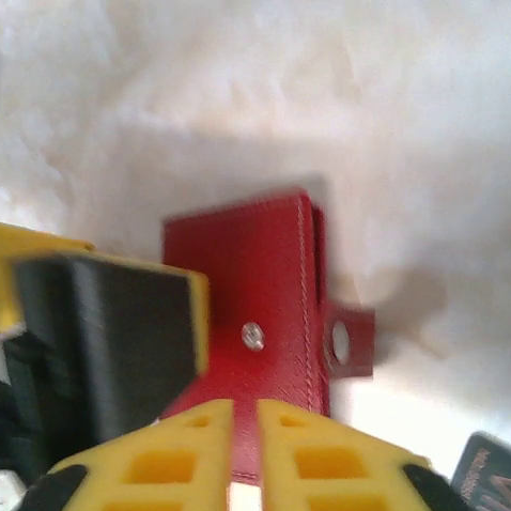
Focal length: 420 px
1. If this photo were rotated 90 degrees clockwise, would the card located at (510, 476) end up nearer the bottom or top?
A) top B) bottom
B
2. If someone looked at this image through the back of the sheet, on which side of the wallet located at (253, 278) would they see the card located at (510, 476), right or left?
A) right B) left
B
3. If a gradient fades the image to black at its top edge, which of the wallet located at (253, 278) or the card located at (510, 476) would be dimmed more?
A) the wallet B) the card
A
4. Pushing a blind up over this picture from the bottom, which disappears first: the card located at (510, 476) or the wallet located at (253, 278)?
A) the wallet B) the card
B
